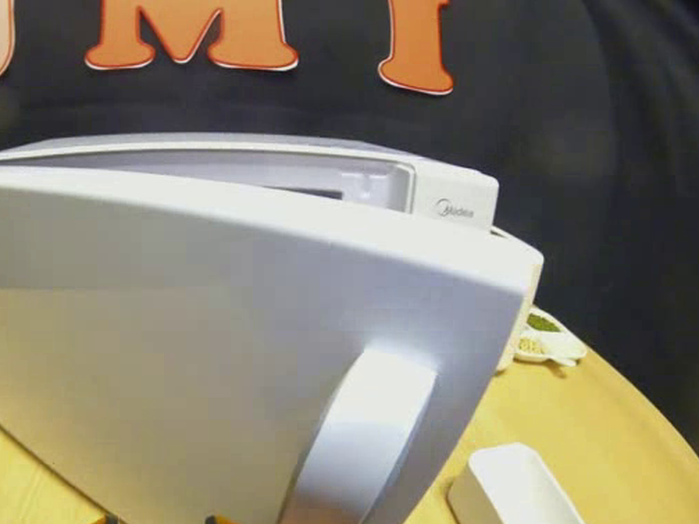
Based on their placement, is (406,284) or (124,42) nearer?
(406,284)

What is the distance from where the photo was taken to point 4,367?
22.1 cm

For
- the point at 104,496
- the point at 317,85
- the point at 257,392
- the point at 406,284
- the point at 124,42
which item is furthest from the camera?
the point at 317,85

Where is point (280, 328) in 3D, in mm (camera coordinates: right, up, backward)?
(-21, -23, -136)

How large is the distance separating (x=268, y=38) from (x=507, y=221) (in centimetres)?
60.5

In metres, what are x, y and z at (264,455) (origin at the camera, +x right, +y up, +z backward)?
(-0.027, -0.081, -0.153)

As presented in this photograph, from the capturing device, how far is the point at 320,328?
13.2 cm

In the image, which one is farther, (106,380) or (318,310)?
(106,380)

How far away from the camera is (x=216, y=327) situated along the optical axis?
144 mm

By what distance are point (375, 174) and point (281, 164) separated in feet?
0.227

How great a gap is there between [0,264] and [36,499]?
7.96 inches

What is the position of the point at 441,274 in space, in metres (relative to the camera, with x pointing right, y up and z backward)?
(0.024, -0.003, -0.117)

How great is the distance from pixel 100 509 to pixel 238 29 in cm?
78.5

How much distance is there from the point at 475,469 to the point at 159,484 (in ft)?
0.757

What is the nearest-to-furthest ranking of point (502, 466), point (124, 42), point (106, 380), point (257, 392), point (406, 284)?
point (406, 284), point (257, 392), point (106, 380), point (502, 466), point (124, 42)

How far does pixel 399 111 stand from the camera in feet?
2.632

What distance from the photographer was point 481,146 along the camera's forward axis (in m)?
0.872

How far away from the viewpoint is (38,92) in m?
0.598

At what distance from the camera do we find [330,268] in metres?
0.126

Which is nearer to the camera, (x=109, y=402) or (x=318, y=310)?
(x=318, y=310)

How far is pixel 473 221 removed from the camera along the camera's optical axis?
0.338 meters

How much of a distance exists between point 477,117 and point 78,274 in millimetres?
858

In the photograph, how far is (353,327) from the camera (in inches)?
5.05
